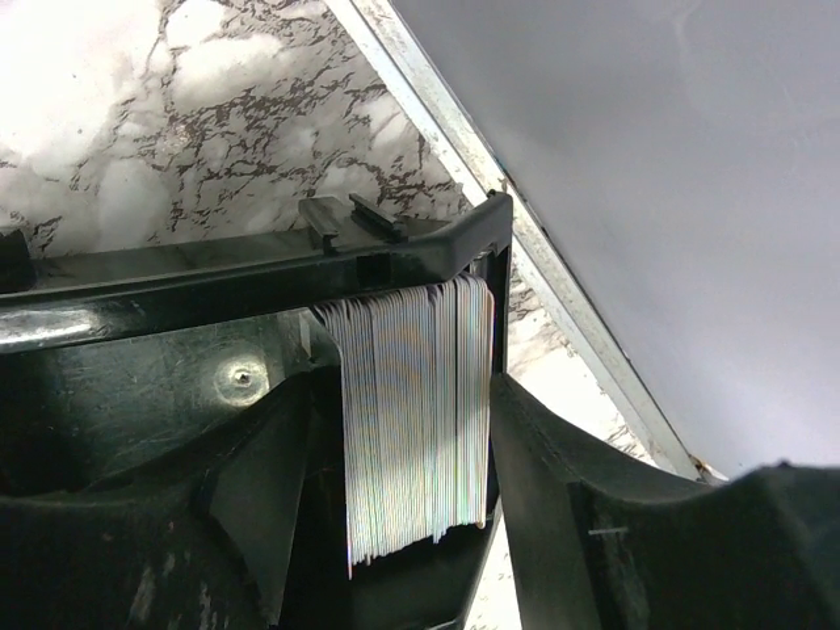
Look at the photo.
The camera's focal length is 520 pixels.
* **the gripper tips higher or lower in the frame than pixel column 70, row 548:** higher
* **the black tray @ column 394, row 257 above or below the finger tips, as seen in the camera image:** above
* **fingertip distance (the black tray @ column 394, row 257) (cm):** 5.1
